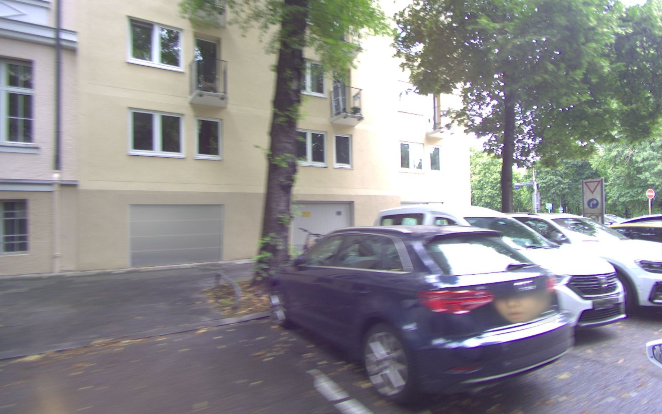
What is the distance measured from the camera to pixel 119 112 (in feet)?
34.5

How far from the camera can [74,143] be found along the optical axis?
1002 cm

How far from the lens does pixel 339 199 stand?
14.5m

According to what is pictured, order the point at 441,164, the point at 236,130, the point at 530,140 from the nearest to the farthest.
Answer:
the point at 236,130 < the point at 530,140 < the point at 441,164

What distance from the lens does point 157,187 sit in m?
11.0

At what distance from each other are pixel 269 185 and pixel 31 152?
7.73 meters

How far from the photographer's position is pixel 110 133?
1036 centimetres

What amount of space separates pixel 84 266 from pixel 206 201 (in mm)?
3921

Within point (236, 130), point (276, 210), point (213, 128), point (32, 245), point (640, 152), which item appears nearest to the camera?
point (276, 210)

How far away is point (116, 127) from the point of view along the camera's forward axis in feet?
34.3

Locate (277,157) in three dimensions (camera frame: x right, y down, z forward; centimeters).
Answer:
(-113, -100, 685)

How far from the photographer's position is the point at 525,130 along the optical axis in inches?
541

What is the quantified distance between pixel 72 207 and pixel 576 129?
1507 cm

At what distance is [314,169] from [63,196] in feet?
26.9

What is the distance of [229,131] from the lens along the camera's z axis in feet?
40.0

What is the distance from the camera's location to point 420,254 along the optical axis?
8.93 ft

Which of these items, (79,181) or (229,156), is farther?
(229,156)

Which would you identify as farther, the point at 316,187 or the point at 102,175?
the point at 316,187

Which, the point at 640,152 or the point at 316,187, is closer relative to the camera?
the point at 316,187

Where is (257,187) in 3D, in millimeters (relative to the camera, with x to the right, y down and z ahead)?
(-2828, -772, 12648)

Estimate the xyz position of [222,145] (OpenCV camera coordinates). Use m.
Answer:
(-3.95, -2.17, 12.03)

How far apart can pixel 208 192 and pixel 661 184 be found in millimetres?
55844

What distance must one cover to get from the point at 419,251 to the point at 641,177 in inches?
2395
